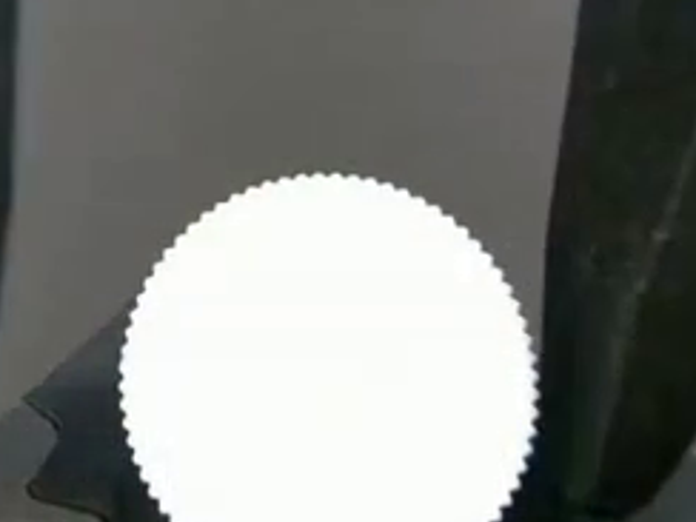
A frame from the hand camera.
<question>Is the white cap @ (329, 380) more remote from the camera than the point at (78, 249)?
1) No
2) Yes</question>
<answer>1) No</answer>
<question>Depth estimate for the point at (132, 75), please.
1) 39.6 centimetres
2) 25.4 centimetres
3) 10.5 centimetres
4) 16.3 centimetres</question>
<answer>2) 25.4 centimetres</answer>
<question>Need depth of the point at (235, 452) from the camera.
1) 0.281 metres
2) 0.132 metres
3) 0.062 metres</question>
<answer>3) 0.062 metres</answer>
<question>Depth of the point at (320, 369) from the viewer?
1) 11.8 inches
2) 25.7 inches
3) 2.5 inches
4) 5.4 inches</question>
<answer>3) 2.5 inches</answer>
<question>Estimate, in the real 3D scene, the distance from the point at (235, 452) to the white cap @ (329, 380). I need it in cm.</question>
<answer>0.8 centimetres.</answer>
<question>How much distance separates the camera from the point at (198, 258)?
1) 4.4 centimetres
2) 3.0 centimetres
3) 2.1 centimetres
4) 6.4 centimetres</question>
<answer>4) 6.4 centimetres</answer>
